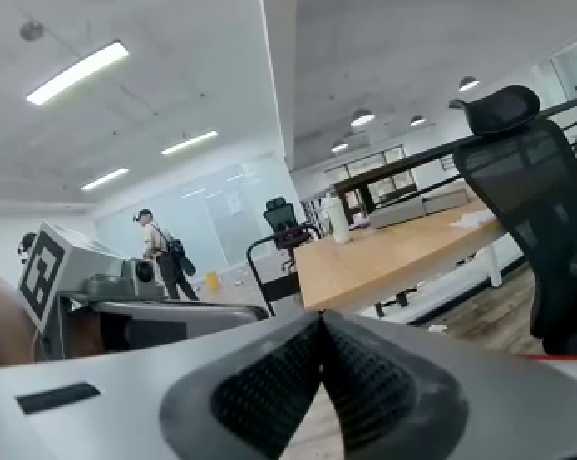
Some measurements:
camera to the surface at (288, 145) distance pls 4.78 m
camera to the surface at (378, 246) distance pls 0.80 m
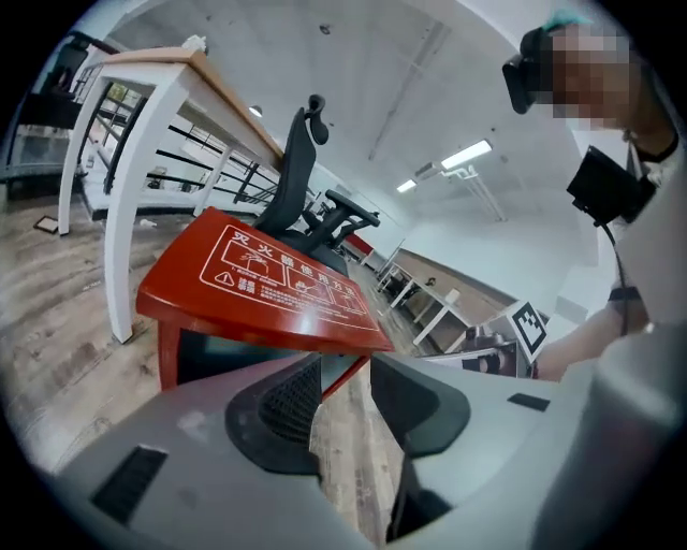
camera to the box at (284, 285) distance pls 0.20 m
camera to the surface at (259, 139) distance pls 0.40 m
